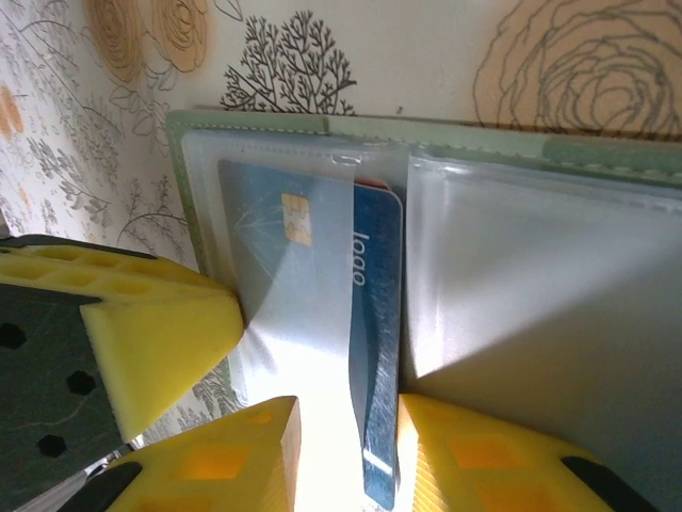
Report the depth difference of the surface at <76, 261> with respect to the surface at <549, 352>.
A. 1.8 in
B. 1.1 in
A. 1.8 in
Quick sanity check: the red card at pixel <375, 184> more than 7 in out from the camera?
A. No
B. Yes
A. No
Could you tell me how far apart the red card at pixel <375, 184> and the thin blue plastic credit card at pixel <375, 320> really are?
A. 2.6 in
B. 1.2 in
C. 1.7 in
B. 1.2 in
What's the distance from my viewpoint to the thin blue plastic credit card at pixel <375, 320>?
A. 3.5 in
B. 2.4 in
A. 3.5 in
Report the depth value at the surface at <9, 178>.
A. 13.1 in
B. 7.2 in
A. 13.1 in
